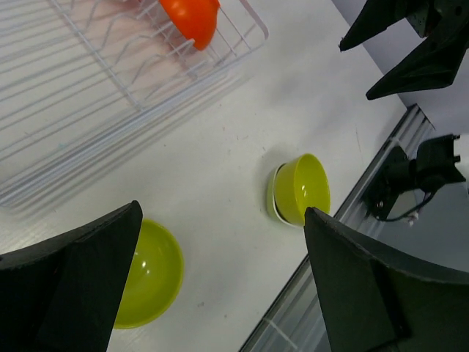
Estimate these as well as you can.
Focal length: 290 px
Operator: Suppose another picture is butted against this photo's left edge. Is the lime bowl located at <155, 275> nearer that shared border than the opposite edge?
Robot: yes
Operator: To bring the rack located at <98, 73> to the middle of the view, should the image content be dragged right or left?
Robot: right
